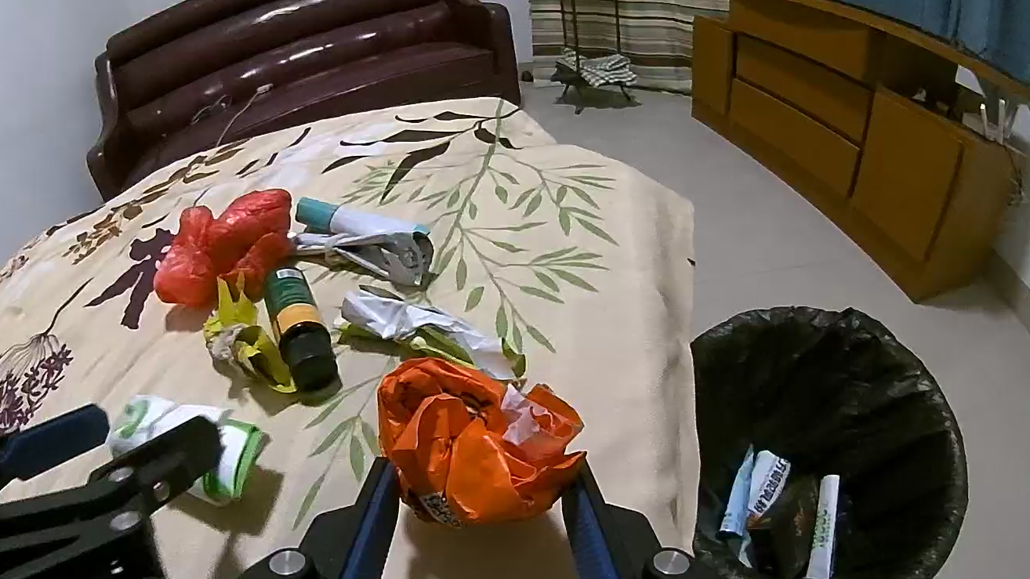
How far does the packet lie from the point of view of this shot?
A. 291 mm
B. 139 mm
B
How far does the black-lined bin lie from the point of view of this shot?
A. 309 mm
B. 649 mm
A
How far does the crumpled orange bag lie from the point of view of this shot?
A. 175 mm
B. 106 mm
B
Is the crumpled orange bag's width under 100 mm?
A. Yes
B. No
A
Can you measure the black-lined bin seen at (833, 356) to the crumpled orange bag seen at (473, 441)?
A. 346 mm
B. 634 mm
A
